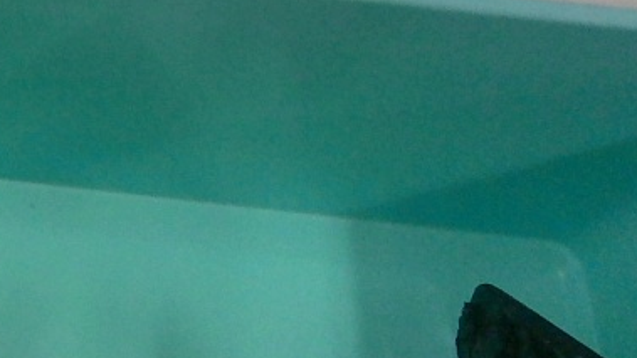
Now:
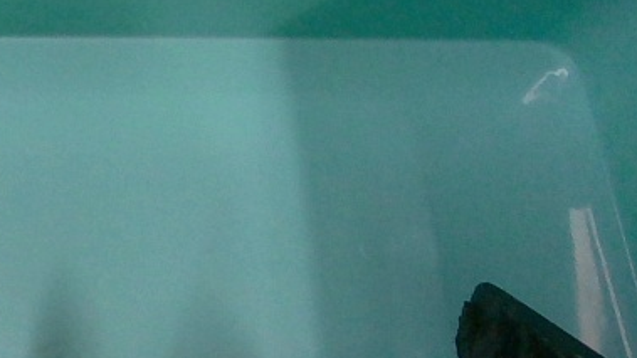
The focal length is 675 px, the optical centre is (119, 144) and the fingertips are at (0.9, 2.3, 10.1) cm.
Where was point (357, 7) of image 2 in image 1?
[414, 206]
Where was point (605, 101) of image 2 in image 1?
[599, 289]
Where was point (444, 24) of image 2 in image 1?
[484, 224]
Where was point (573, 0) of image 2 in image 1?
[581, 218]
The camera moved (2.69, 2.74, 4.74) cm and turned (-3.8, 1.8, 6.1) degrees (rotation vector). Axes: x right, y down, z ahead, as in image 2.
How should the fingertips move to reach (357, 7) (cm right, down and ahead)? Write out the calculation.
Match in image 1: (414, 206)
Lens distortion: small
Without the rotation = (414, 206) rotated by (3.8, -1.8, -6.1) degrees = (391, 131)
Parallax in y = 131 − 7 = 124 px
Pixels from centre = 131 − 144 = -13 px
Depth = (focal length × move down − pixels from centre × move ahead) / parallax = (675 × 2.74 − (-13) × 4.74) / 124 = (1849.5 − (-61.62)) / 124 = 1911.12 / 124 = 15.4 cm
Right of the camera = (x − centre x) × depth / focal length = (357 − 119) × 15.4 / 675 = 5.4 cm
Down from the camera = (y − centre y) × depth / focal length = (7 − 144) × 15.4 / 675 = -3.1 cm
From the fingertips = (right, down, depth) − fingertips = (5.4, -3.1, 15.4) − (0.9, 2.3, 10.1) = (4.5, -5.4, 5.3) cm
Is that point where the fingertips would close? no
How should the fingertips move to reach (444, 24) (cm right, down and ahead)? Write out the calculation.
Match in image 1: (484, 224)
Lens distortion: small
Without the rotation = (484, 224) rotated by (3.8, -1.8, -6.1) degrees = (460, 141)
Parallax in y = 141 − 24 = 117 px
Pixels from centre = 141 − 144 = -3 px
Depth = (focal length × move down − pixels from centre × move ahead) / parallax = (675 × 2.74 − (-3) × 4.74) / 117 = (1849.5 − (-14.22)) / 117 = 1863.72 / 117 = 15.9 cm
Right of the camera = (x − centre x) × depth / focal length = (444 − 119) × 15.9 / 675 = 7.7 cm
Down from the camera = (y − centre y) × depth / focal length = (24 − 144) × 15.9 / 675 = -2.8 cm
From the fingertips = (right, down, depth) − fingertips = (7.7, -2.8, 15.9) − (0.9, 2.3, 10.1) = (6.8, -5.1, 5.8) cm
Is that point where the fingertips would close? no
